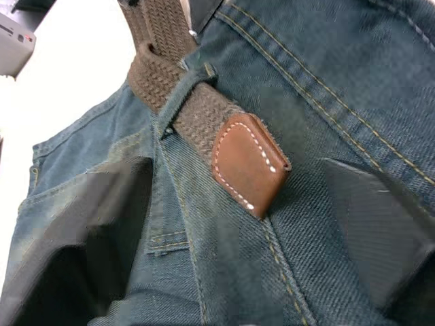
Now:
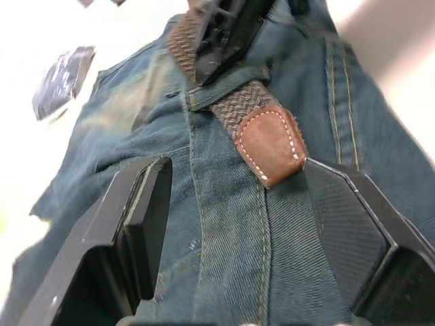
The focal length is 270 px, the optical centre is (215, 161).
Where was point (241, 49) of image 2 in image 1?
moved
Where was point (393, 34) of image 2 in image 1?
out of view
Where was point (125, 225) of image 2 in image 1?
on the gripper
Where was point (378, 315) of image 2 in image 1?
on the gripper
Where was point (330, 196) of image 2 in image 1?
on the gripper
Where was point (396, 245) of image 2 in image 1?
on the gripper
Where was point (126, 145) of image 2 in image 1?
hidden
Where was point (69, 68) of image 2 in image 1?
out of view
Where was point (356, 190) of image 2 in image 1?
on the gripper
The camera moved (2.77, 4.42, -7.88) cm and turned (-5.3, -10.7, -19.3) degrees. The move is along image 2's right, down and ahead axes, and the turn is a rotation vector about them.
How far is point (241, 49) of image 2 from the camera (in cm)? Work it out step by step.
Same point in image 1: it moved, so can't triangulate
Depth: about 14.9 cm
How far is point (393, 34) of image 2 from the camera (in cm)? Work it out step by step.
Same point in image 1: out of view, so can't triangulate
Depth: about 17.7 cm
